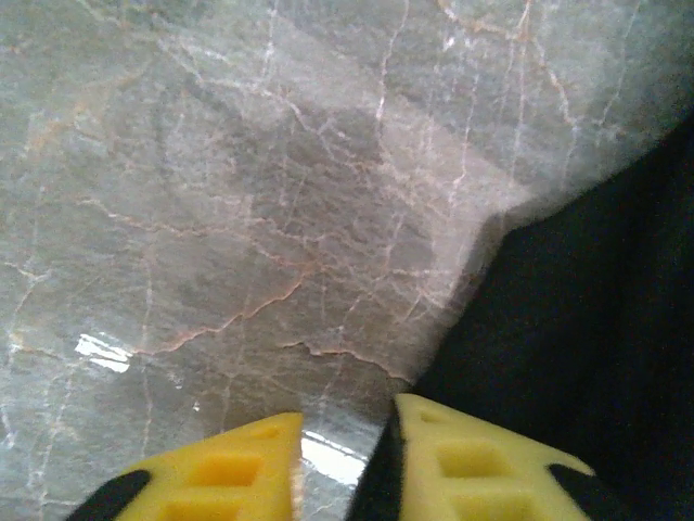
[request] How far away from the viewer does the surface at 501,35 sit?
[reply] Close to 8.1 centimetres.
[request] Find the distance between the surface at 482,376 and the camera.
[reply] 8.8 centimetres, roughly.
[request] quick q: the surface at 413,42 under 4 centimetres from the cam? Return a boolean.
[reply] false
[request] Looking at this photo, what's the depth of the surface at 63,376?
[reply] Roughly 8.7 centimetres.
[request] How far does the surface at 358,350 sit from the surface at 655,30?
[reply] About 8.7 centimetres.
